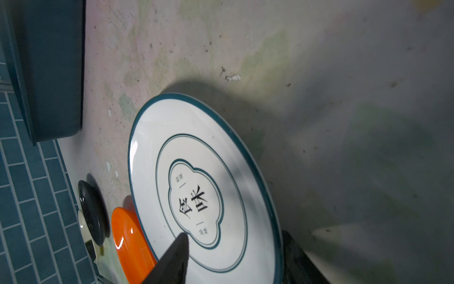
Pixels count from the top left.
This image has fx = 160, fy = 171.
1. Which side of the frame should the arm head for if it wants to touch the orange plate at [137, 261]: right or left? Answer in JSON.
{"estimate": "left"}
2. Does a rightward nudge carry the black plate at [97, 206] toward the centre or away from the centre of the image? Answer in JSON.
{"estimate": "toward the centre"}
